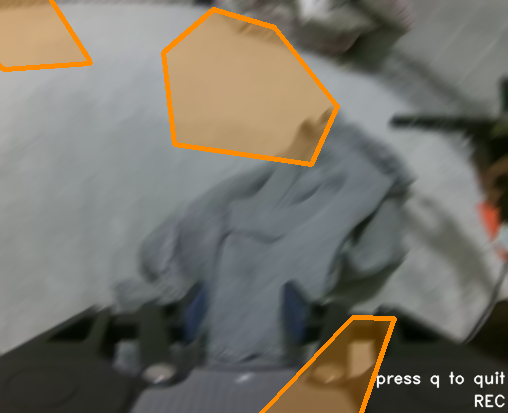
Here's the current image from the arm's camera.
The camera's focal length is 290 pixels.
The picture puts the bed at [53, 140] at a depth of twenty-six centimetres.
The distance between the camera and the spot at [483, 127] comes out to twenty-three centimetres.
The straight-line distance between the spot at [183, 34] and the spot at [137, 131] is fifty-seven centimetres.
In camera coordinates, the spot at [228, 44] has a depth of seventy-two centimetres.
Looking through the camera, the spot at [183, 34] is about seventy-one centimetres away.
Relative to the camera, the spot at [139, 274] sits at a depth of nineteen centimetres.
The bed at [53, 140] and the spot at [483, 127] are forty-seven centimetres apart.
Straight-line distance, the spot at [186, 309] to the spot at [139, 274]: eleven centimetres.
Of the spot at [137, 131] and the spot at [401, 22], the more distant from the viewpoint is the spot at [401, 22].
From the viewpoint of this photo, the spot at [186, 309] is ten centimetres away.
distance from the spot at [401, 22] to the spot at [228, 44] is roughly sixty-four centimetres
